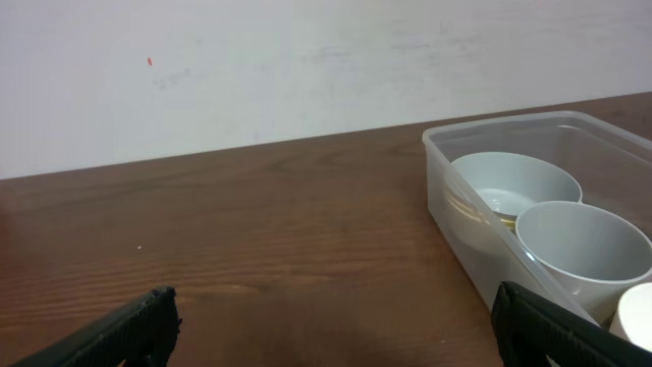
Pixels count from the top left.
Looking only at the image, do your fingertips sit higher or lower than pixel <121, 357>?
The fingertips are higher in the image.
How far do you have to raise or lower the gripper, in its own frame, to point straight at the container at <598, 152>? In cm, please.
Move 4.2 cm down.
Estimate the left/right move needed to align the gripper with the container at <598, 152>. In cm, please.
Maybe 26.8 cm right.
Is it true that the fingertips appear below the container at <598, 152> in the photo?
Yes.
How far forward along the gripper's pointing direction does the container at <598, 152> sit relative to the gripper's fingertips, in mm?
The container at <598, 152> is 236 mm ahead.
